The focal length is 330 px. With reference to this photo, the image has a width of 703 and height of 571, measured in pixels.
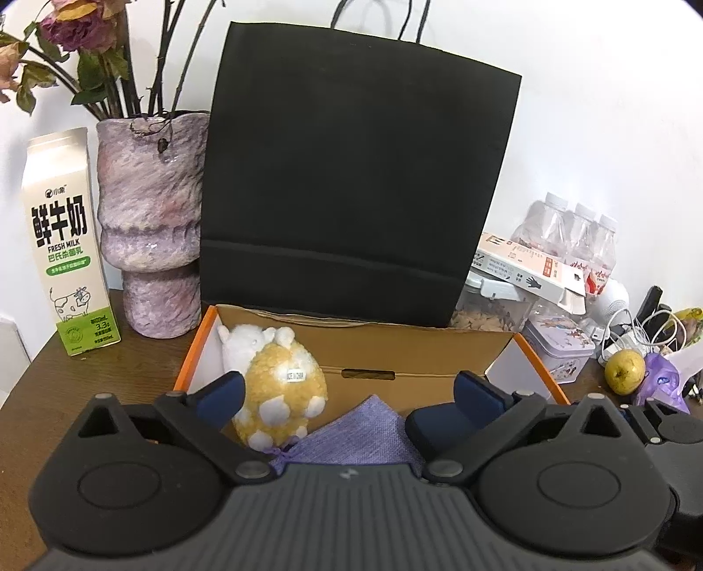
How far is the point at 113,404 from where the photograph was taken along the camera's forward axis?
74 millimetres

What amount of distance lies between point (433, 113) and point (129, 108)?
10.21 inches

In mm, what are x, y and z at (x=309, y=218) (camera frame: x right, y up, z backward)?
(-35, 64, -274)

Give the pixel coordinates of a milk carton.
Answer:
(66,246)

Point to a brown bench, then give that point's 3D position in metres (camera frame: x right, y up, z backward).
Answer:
(88, 387), at (-0.263, -0.094, -0.242)

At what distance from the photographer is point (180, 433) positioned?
0.07m

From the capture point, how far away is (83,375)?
0.823 ft

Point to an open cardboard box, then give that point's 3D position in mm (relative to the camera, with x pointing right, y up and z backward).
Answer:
(422, 352), at (77, -62, -339)

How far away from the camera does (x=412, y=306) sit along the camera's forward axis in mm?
317

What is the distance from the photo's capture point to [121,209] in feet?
0.77

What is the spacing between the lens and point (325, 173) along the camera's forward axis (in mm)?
255

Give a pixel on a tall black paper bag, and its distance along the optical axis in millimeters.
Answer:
[352, 176], 257 millimeters

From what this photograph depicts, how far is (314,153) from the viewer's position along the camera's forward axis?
0.25 m

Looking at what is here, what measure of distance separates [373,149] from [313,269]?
0.391 feet

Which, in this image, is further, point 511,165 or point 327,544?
point 511,165

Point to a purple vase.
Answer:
(150, 220)

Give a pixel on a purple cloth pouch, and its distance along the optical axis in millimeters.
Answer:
(360, 439), 263 millimeters

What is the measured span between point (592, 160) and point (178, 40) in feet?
1.88

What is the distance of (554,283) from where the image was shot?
0.29 meters

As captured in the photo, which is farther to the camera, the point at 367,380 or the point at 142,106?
the point at 367,380

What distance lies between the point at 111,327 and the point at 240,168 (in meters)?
0.23

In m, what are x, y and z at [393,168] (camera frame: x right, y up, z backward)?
(0.035, 0.103, -0.253)

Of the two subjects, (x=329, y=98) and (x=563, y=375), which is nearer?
(x=329, y=98)
